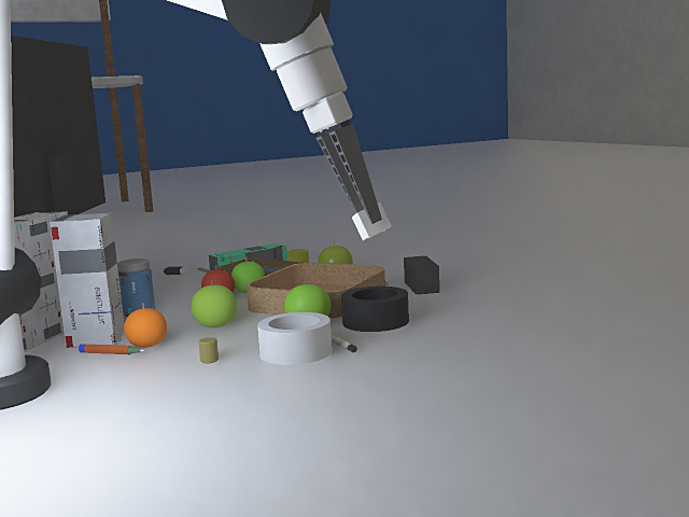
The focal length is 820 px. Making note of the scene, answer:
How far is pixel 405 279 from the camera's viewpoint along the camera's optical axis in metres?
1.60

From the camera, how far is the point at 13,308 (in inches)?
42.50

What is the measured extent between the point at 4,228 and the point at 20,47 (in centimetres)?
66.5

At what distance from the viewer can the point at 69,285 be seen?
1298 mm

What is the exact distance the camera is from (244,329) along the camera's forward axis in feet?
4.47

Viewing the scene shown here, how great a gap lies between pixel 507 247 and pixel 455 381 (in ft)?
2.95

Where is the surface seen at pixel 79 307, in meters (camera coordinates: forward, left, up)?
(1.305, 0.417, -0.077)

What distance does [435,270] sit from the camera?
151.4cm

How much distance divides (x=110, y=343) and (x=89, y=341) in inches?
1.25

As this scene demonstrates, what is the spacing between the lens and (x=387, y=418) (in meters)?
0.96

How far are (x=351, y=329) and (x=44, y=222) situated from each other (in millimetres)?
529

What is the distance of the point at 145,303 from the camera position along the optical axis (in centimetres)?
147.6

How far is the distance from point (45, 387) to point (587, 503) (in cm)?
72.8

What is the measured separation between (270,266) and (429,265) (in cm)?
36.1

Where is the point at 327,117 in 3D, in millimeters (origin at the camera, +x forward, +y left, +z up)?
(934, 19, 160)

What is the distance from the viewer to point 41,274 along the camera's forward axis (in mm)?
1346

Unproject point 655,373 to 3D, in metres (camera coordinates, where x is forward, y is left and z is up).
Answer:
(1.047, -0.404, -0.149)

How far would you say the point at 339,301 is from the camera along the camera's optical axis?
1.39 metres
